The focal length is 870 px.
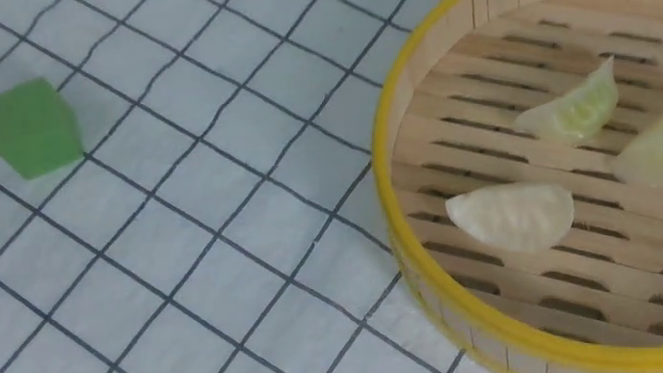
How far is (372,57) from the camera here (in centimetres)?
50.5

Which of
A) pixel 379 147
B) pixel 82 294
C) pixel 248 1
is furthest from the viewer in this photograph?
pixel 248 1

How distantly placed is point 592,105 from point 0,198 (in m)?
0.328

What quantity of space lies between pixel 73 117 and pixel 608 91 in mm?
302

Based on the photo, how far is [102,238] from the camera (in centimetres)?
48.8

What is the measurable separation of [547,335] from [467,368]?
0.244ft

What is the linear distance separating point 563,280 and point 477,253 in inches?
1.65

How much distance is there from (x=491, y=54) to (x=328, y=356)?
0.588 feet

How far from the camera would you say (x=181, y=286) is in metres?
0.465

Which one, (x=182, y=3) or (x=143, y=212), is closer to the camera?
(x=143, y=212)

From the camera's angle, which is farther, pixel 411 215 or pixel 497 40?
pixel 497 40

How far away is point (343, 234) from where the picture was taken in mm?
459

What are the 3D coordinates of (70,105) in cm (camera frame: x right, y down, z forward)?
(-15.2, -4.8, 53.5)

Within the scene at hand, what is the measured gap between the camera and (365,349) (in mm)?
428

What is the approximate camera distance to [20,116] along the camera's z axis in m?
0.493

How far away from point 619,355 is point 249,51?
0.943 ft

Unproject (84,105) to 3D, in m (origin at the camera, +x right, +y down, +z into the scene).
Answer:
(-0.144, -0.048, 0.533)

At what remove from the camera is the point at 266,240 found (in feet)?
1.531

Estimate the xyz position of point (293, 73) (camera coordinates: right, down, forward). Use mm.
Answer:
(-22, -66, 511)

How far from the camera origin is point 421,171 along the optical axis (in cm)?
43.7

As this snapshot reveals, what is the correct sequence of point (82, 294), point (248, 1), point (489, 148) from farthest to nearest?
1. point (248, 1)
2. point (82, 294)
3. point (489, 148)

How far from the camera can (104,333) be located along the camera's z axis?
1.517ft

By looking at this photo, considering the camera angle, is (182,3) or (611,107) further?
(182,3)
